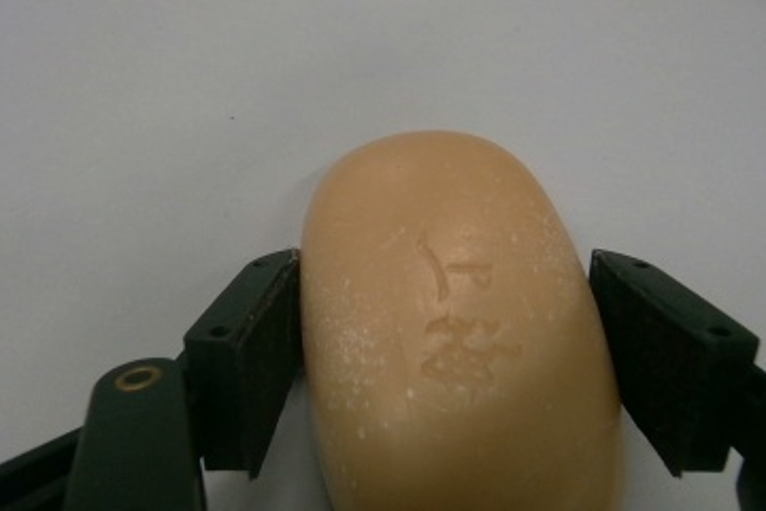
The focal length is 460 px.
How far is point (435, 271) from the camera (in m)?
0.074
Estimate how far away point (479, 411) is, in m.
0.065
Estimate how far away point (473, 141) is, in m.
0.093
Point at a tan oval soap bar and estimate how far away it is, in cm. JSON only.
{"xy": [460, 365], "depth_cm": 6.8}
